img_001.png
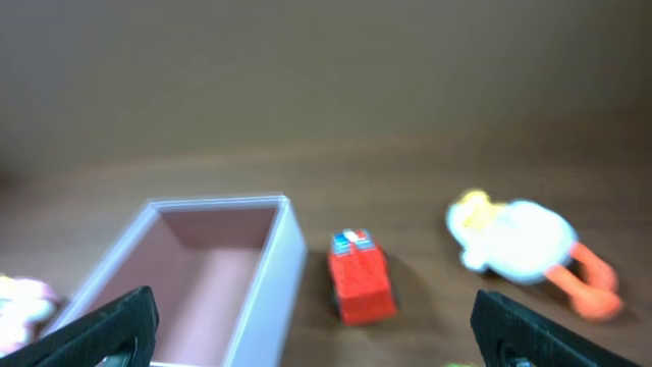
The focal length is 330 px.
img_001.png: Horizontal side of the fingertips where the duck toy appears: right
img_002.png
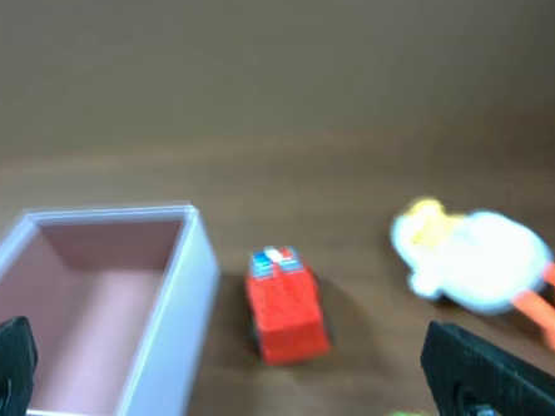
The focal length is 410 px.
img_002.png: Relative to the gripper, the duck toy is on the right.
